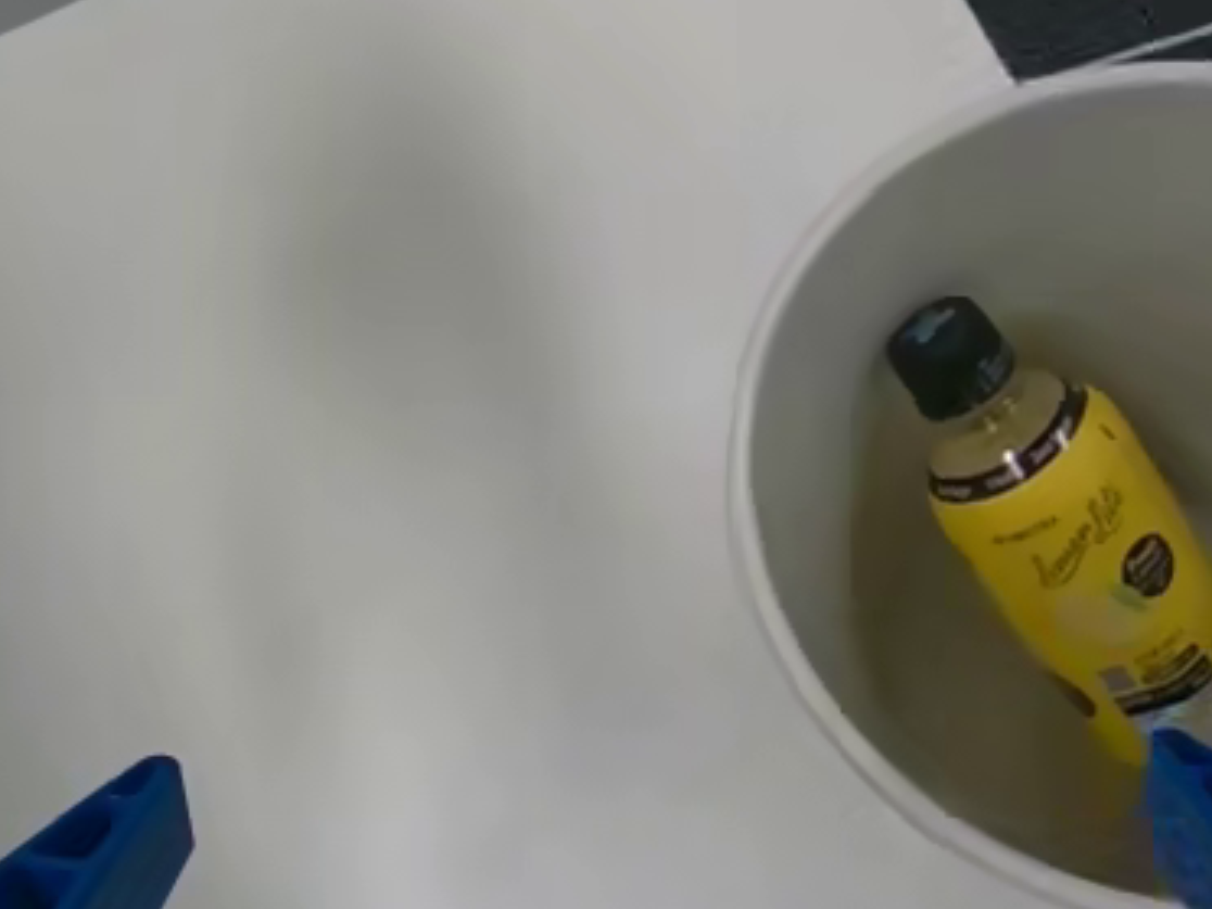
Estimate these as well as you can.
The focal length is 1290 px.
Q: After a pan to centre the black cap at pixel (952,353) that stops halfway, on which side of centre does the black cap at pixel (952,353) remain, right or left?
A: right
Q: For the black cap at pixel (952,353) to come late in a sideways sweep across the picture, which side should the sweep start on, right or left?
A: left
